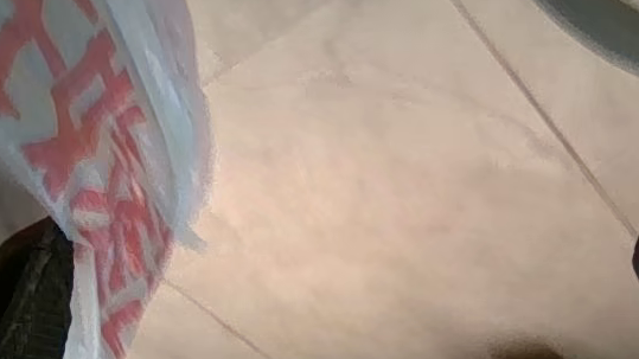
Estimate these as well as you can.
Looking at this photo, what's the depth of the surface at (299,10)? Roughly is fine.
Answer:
36 centimeters
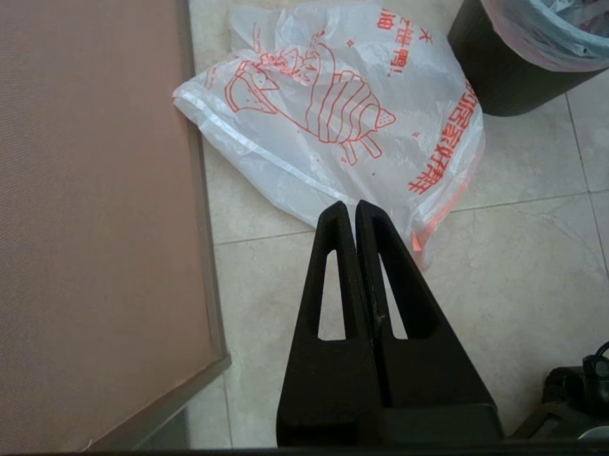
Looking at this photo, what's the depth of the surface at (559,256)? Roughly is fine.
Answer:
65 centimeters
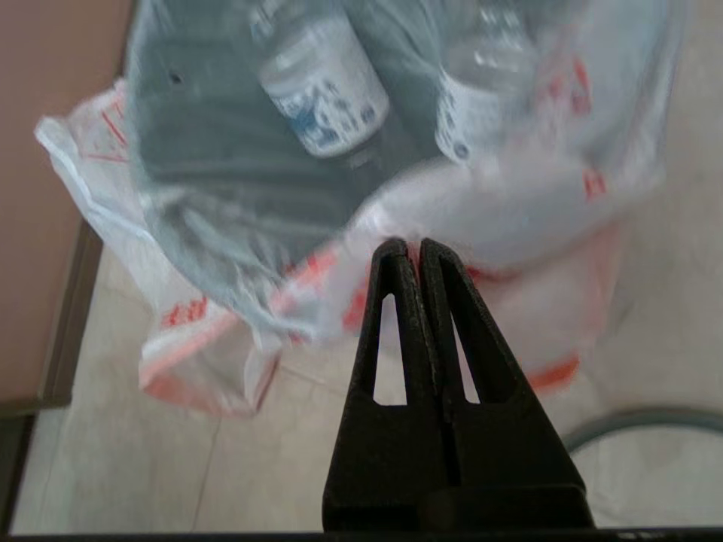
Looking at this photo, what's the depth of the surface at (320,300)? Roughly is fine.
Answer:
15 centimeters
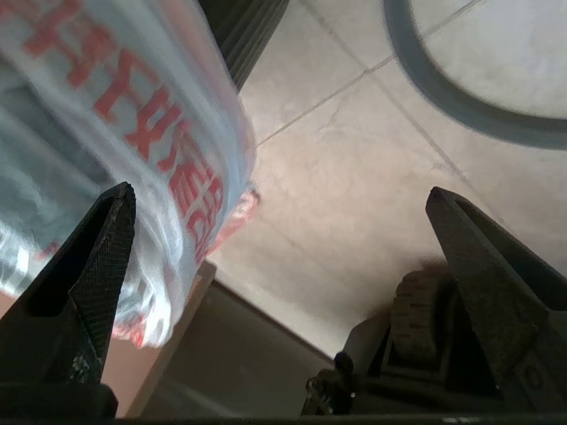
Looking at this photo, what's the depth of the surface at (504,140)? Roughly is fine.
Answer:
33 centimeters
